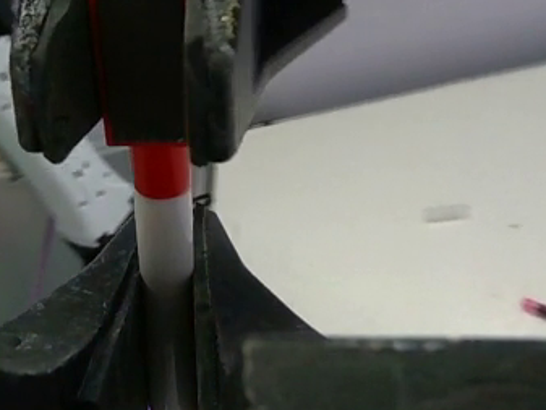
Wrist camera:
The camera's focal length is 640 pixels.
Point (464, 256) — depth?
0.63 meters
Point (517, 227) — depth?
0.63 meters
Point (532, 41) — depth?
0.79 meters
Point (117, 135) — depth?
0.08 meters
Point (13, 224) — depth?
0.83 meters
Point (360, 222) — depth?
0.69 meters
